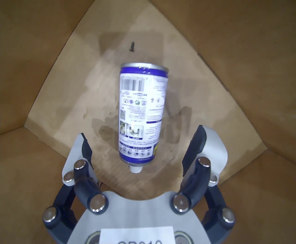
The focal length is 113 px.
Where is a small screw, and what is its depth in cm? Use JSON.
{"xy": [132, 46], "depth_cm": 12.0}
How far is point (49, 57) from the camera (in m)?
0.114
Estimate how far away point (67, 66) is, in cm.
12.9
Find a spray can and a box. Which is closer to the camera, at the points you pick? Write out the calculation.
Spray can: pixel (142, 108), depth ≈ 9.4 cm
Box: pixel (46, 69), depth ≈ 12.4 cm
Depths: 9.4 < 12.4
Closer: spray can
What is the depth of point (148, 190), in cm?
18.4
